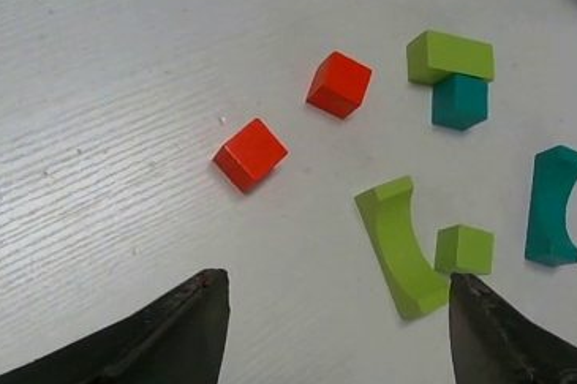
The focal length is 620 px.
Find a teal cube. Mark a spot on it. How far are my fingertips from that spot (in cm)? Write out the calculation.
Where the fingertips would meet: pixel (335, 286), depth ≈ 14.9 cm
Teal cube: pixel (460, 105), depth ≈ 37.7 cm
Forward = object depth - fingertip depth = 37.7 - 14.9 = 22.8 cm
Right of the fingertips ≈ 6.8 cm
Down from the fingertips ≈ -8.4 cm
Distance = √(forward² + right² + down²) = √(22.8² + 6.8² + (-8.4)²) = 25.2 cm
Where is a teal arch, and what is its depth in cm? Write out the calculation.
Position in the image: (555, 206)
Opposite edges: (551, 266), (561, 146)
Size in pixels = √((561 - 551)² + (266 - 146)²) = 120 px
Actual size ≈ 7.9 cm
Distance from the camera = focal length · actual size / size in pixels = 620 · 7.9 / 120 = 40.8 cm
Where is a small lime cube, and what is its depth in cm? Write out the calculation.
Position in the image: (465, 248)
Opposite edges: (437, 248), (492, 251)
Size in pixels = √((492 - 437)² + (251 - 248)²) = 55 px
Actual size ≈ 3.2 cm
Distance from the camera = focal length · actual size / size in pixels = 620 · 3.2 / 55 = 36.1 cm
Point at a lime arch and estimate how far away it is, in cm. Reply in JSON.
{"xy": [402, 245], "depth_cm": 35.7}
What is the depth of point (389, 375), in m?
0.350
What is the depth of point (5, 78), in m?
0.291
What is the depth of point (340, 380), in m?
0.336
